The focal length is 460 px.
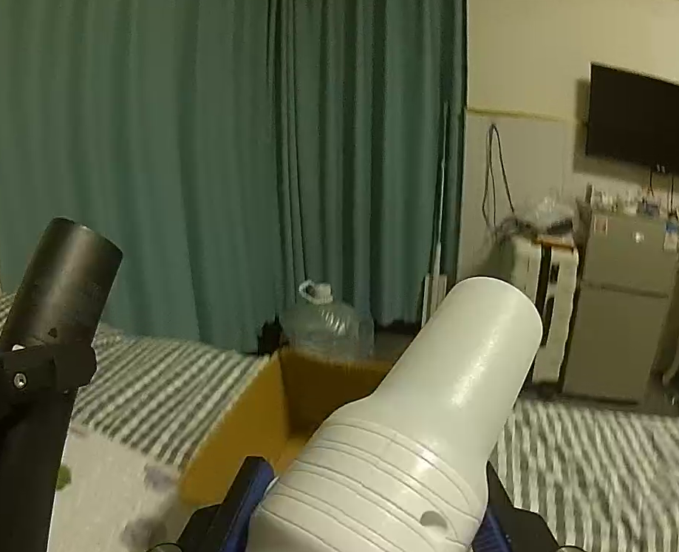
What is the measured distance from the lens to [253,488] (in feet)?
0.298

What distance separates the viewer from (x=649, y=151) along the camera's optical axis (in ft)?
5.388

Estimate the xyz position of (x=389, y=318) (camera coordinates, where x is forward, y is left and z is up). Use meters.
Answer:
(2.412, -0.267, -0.227)

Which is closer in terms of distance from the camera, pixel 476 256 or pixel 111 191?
pixel 111 191

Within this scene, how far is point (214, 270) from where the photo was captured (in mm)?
1851

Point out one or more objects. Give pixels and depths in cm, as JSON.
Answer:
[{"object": "white flask", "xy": [421, 446], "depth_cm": 8.6}]

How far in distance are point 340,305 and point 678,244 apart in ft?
4.573

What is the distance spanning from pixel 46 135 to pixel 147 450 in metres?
1.007

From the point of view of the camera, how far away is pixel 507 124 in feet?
6.308

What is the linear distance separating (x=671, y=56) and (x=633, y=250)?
1.027 m

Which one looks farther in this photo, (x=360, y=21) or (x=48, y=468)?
(x=360, y=21)

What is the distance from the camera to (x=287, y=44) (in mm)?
2096

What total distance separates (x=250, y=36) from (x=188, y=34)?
489mm

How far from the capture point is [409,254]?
7.551 feet

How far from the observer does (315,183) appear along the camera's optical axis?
233.0 centimetres

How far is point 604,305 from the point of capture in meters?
1.586

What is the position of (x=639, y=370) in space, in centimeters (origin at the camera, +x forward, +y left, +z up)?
(160.2, -127.1, -35.6)

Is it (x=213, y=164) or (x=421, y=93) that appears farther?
(x=421, y=93)
